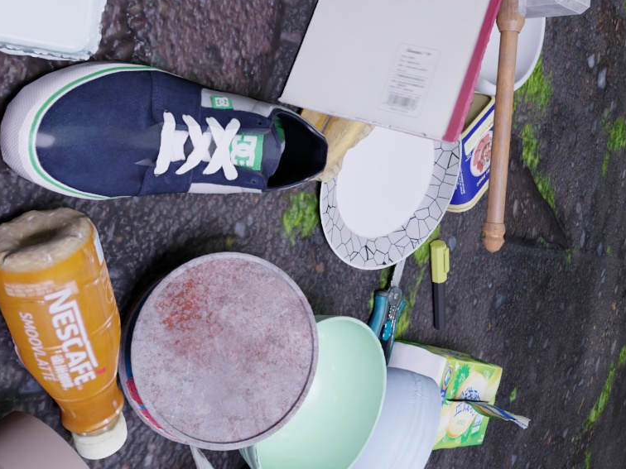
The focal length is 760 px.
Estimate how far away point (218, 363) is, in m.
0.505
